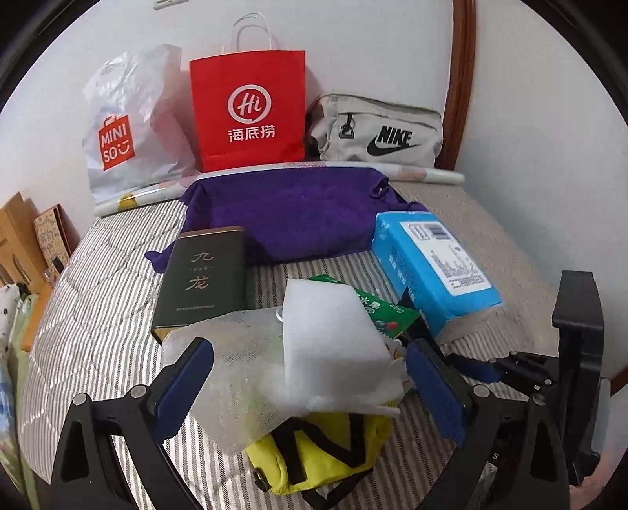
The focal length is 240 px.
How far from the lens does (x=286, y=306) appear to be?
0.142 metres

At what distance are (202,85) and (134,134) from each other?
157 millimetres

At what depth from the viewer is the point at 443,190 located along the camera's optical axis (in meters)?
0.499

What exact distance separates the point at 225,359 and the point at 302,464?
92mm

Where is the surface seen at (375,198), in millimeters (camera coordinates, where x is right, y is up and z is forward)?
(116, 133, 405)

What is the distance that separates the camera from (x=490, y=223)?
16.32 inches

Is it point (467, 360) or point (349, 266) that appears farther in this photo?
point (349, 266)

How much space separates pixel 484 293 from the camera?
0.190 meters

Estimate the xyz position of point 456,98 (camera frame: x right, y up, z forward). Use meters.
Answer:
(0.456, 0.542, 0.496)

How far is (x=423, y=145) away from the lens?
473mm

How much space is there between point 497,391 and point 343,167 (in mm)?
440

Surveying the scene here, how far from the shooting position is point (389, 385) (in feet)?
0.436

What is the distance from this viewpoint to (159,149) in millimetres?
349

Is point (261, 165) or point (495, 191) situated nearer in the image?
point (261, 165)

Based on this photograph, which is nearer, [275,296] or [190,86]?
[275,296]

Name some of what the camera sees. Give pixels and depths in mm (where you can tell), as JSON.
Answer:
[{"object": "white foam block", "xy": [329, 334], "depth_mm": 121}, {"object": "striped cover", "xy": [98, 297]}, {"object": "yellow pouch", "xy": [322, 459], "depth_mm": 129}]

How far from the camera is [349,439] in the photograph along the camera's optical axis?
0.134 meters

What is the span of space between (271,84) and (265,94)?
0.024 metres
